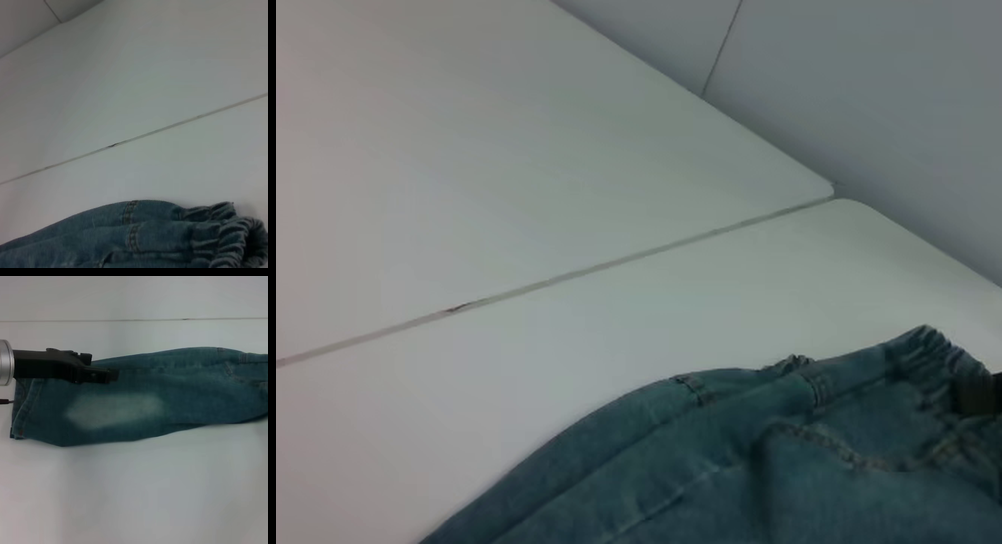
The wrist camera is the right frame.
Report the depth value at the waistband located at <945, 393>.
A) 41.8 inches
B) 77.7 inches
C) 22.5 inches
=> C) 22.5 inches
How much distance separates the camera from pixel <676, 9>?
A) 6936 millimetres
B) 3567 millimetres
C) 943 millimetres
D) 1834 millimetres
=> C) 943 millimetres
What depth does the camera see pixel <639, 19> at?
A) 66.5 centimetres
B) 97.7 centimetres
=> B) 97.7 centimetres
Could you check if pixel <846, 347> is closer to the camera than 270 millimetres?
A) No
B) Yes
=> A) No
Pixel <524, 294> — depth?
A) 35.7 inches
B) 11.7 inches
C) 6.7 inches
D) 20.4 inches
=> D) 20.4 inches
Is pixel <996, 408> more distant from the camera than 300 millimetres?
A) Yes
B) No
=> A) Yes
